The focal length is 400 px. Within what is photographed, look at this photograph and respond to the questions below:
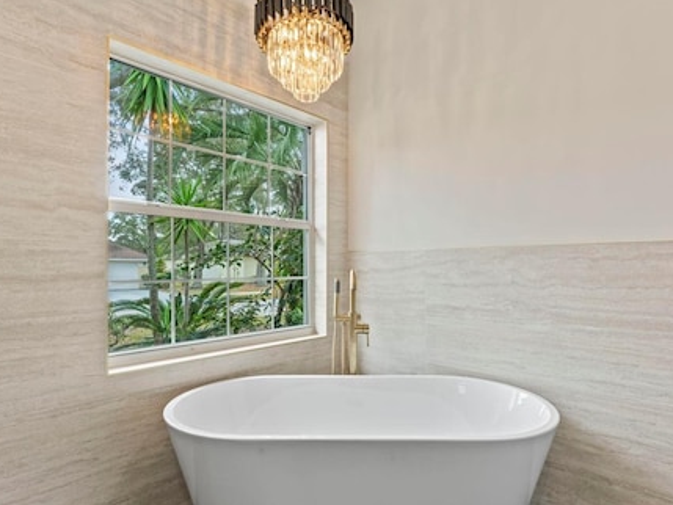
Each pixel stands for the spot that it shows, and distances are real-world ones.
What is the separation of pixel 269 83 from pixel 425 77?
2.87ft

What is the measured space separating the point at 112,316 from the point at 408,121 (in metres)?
1.84

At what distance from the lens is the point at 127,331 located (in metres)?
1.85

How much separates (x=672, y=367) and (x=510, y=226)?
2.80ft

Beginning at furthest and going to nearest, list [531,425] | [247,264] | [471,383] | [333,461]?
1. [247,264]
2. [471,383]
3. [531,425]
4. [333,461]

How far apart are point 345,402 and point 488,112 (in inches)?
65.4

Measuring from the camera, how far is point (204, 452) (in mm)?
1317

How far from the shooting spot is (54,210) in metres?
1.56

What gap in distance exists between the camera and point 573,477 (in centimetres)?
167

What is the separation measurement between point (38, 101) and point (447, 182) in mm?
1817

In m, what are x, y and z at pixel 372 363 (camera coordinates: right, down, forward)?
(0.23, 0.69, 2.45)

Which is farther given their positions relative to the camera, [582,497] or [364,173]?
[364,173]

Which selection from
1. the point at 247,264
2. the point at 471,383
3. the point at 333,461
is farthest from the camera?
the point at 247,264

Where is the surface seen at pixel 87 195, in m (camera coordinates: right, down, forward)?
(-0.98, -0.22, 1.64)

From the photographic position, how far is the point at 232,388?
1.92m

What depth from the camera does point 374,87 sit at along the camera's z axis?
2522 millimetres

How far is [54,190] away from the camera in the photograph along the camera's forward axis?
156 cm

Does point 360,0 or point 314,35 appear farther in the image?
point 360,0

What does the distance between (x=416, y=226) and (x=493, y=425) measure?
111 cm

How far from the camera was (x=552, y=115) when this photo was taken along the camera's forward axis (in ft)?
5.93

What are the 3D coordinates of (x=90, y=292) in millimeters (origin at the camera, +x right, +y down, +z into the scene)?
(-974, 164, 1632)

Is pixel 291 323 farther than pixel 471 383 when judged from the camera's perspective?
Yes

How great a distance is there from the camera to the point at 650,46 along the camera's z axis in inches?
61.2
